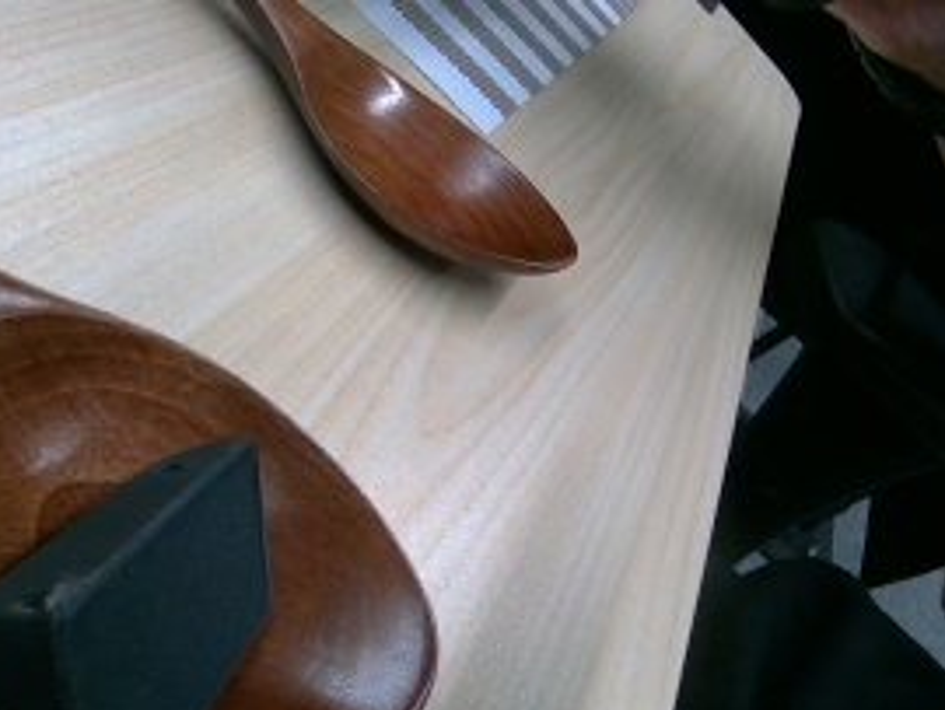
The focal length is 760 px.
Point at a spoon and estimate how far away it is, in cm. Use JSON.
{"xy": [432, 180], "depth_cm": 15.1}
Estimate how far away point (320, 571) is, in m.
0.093
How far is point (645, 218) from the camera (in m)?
0.231
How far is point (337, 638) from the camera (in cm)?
9.0
